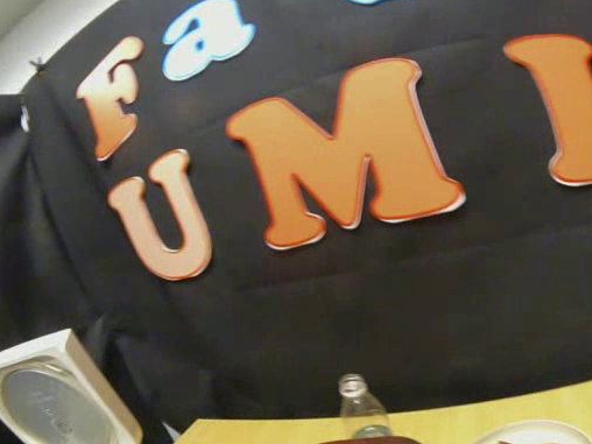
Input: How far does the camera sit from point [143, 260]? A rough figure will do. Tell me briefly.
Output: The z-distance from the camera to point [143, 260] is 35 inches.
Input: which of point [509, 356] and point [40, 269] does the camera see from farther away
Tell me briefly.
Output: Comparing point [40, 269] and point [509, 356], the more distant object is point [40, 269].
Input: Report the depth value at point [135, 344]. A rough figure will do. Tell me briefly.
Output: From the lens, point [135, 344] is about 41 inches away.
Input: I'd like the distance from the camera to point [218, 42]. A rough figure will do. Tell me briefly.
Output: The depth of point [218, 42] is 27 inches.
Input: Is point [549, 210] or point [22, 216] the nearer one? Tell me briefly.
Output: Between point [549, 210] and point [22, 216], the one more in the foreground is point [549, 210].
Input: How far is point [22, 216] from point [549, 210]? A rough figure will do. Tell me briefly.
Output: Going straight from point [22, 216] to point [549, 210] covers 57 inches.
